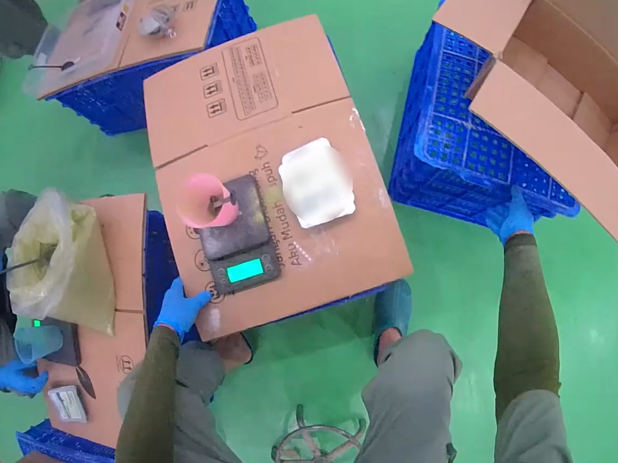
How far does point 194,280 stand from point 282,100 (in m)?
0.383

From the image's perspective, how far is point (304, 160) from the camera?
60.1 cm

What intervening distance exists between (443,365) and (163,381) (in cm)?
40.6

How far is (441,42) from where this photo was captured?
63.6 centimetres

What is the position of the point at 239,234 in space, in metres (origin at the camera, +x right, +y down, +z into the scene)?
(-0.122, 0.003, 0.579)

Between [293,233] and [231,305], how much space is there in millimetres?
177

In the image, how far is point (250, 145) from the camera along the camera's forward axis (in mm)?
622

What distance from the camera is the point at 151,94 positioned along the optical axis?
641 millimetres

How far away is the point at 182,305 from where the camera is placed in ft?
1.791

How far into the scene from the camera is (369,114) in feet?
3.761

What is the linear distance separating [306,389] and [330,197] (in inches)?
25.72

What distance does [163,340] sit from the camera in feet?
1.489

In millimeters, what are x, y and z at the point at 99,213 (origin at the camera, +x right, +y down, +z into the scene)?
(-461, -51, 631)

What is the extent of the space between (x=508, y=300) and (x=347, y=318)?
0.578 m

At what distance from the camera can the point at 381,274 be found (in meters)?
0.588

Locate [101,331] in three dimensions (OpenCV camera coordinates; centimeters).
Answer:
(-46.3, 20.2, 60.6)

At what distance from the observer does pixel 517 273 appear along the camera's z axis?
1.365ft
